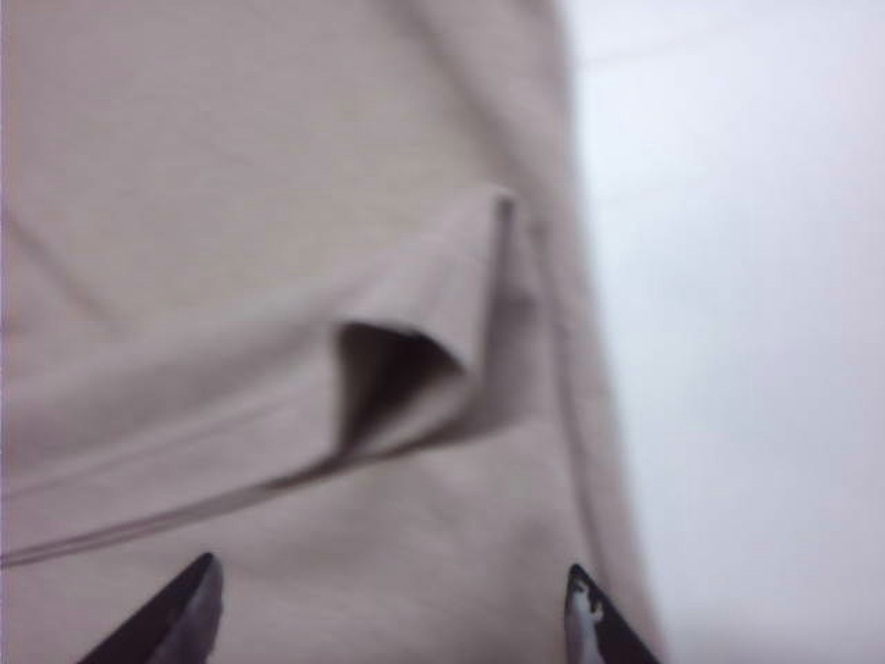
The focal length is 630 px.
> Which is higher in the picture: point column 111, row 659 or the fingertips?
the fingertips
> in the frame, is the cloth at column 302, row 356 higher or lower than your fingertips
higher
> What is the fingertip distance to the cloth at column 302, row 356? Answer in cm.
9.5
